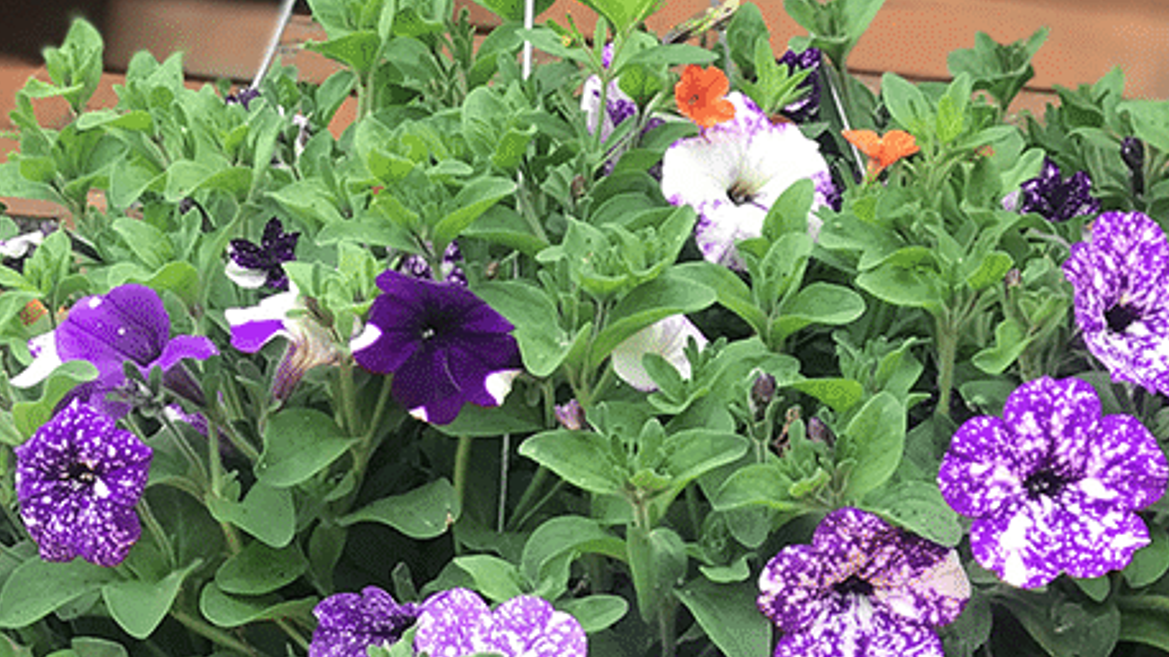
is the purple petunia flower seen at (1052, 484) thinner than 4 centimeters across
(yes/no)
No
